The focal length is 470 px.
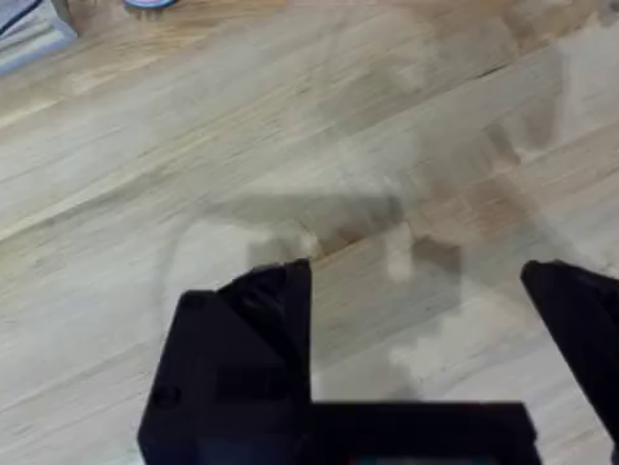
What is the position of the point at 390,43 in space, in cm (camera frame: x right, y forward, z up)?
(7.5, 43.9, 17.6)

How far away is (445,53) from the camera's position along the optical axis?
0.440m

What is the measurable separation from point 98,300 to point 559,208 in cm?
43.0

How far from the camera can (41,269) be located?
0.422m

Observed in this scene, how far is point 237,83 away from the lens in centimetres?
43.4

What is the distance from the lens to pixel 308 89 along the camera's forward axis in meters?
0.435

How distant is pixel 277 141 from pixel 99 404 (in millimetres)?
286

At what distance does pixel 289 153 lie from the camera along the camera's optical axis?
1.418 ft

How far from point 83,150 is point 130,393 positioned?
22.3cm

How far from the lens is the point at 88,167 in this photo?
0.427 metres

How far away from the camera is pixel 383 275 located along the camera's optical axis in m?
0.430

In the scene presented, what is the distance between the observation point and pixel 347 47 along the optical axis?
1.436 feet

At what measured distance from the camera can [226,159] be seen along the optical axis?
1.413 ft

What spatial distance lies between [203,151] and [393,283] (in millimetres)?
212

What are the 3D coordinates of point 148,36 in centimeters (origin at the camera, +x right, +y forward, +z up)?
(-14.7, 43.3, 17.9)

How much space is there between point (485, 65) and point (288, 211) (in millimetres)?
229

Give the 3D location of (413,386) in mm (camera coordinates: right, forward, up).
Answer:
(95, 427, -141)

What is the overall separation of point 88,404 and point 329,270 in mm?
247
